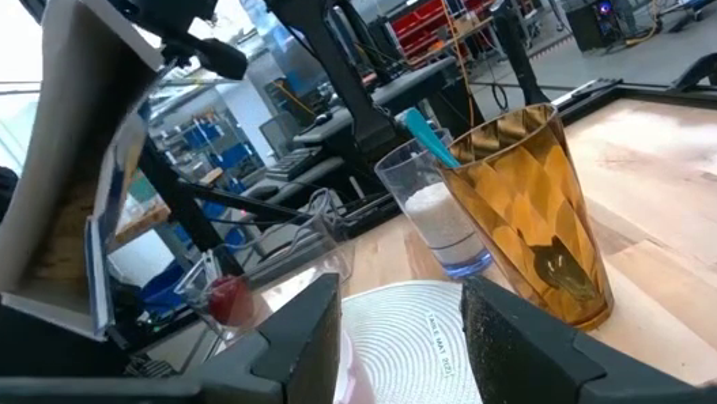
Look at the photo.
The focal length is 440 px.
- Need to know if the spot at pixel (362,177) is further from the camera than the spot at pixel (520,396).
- yes
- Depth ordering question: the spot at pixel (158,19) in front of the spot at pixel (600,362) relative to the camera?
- no
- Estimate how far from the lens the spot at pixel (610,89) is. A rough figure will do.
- 74 cm
